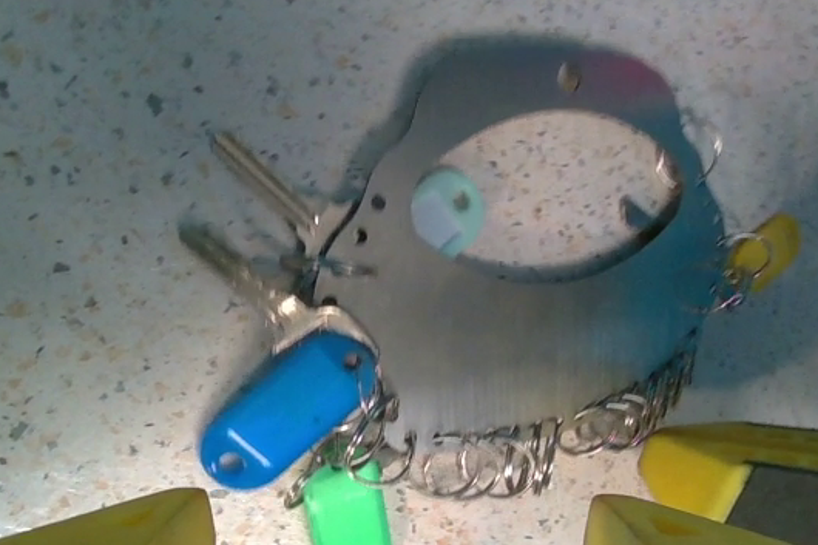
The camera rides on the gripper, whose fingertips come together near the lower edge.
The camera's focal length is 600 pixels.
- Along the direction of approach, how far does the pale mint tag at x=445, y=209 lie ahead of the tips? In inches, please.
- 3.8 in
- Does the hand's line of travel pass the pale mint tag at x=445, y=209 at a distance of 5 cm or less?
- yes
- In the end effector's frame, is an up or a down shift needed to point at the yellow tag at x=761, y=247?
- down
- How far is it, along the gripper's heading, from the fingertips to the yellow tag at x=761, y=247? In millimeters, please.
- 172 mm
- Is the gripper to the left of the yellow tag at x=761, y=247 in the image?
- yes
